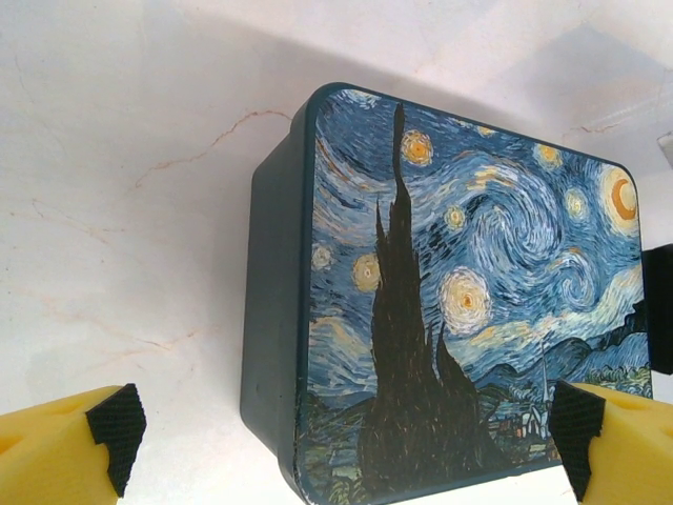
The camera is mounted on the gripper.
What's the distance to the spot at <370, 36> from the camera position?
0.232 m
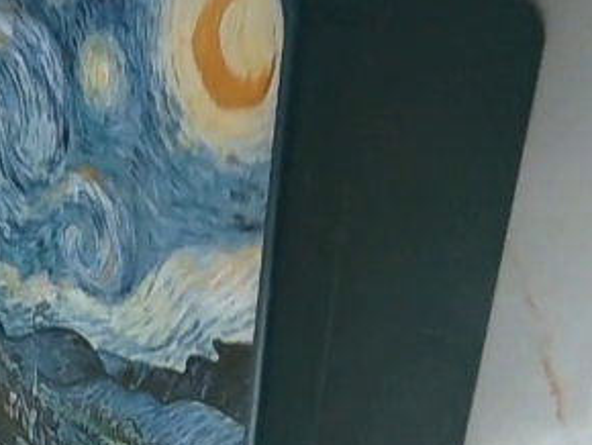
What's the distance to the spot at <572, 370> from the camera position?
0.176 m
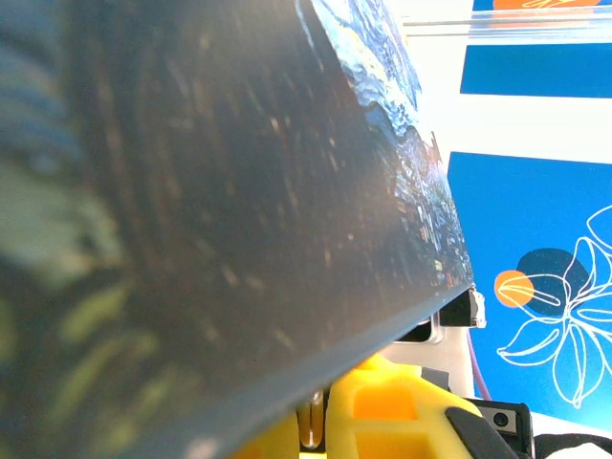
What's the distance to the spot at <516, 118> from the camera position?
0.669 m
